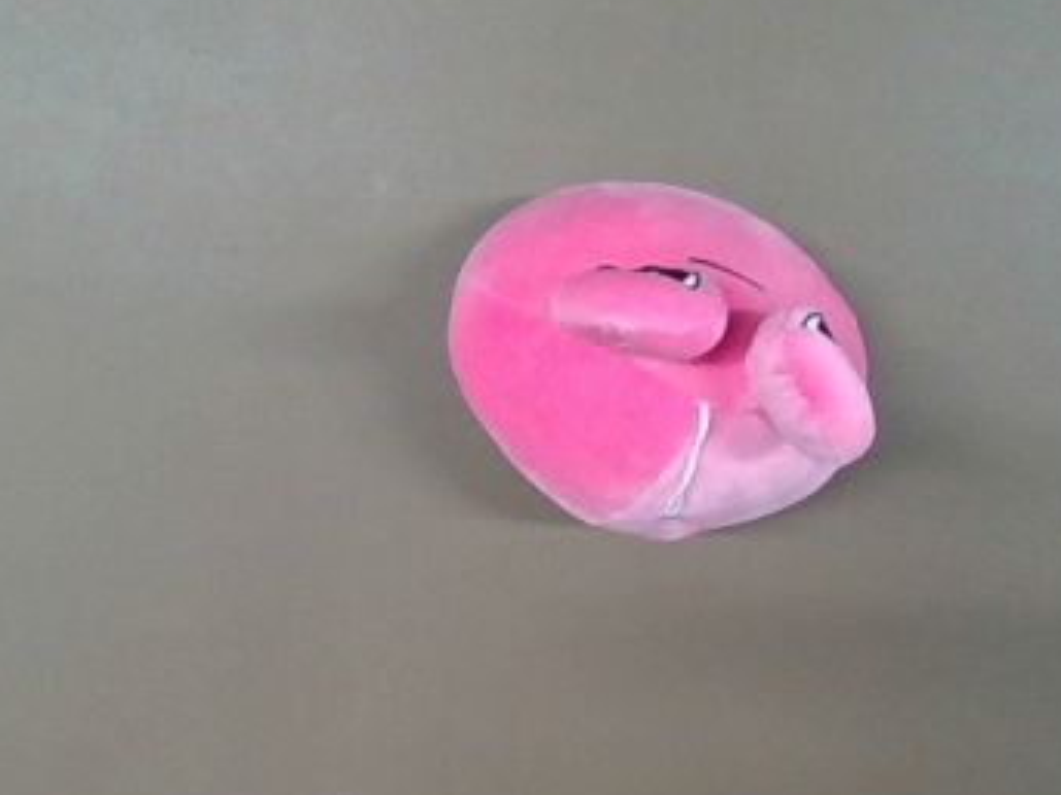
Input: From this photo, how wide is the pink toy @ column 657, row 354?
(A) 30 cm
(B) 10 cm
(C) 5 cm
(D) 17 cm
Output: D
